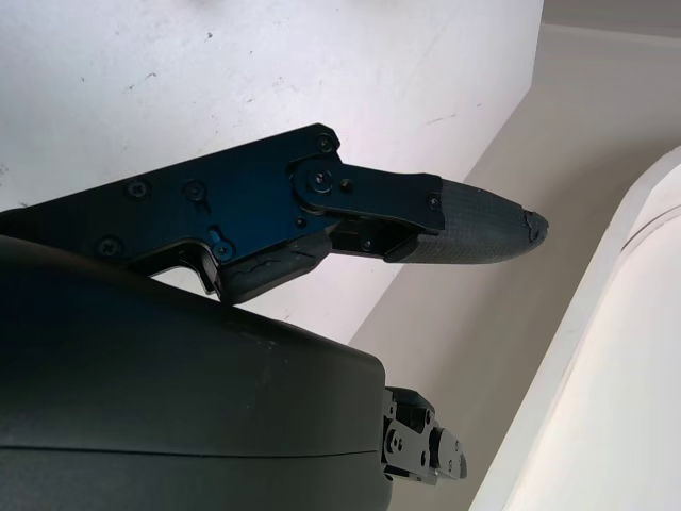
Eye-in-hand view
The distance from the camera to the surface at (x=635, y=301) comes out to 0.76 metres.
The distance from the camera to the surface at (x=505, y=397) comes out to 0.68 metres.
The distance from the camera to the surface at (x=532, y=124) comes out to 0.88 metres.
The distance from the camera to the surface at (x=87, y=59) comes out to 0.23 metres.
The distance from the camera to the surface at (x=471, y=149) comes out to 0.79 metres.
The distance from the camera to the surface at (x=175, y=46) comes out to 0.26 metres.
The real-world distance between the surface at (x=532, y=124) and the surface at (x=569, y=91) is approximately 0.12 metres.
The depth of the surface at (x=569, y=91) is 0.91 metres.
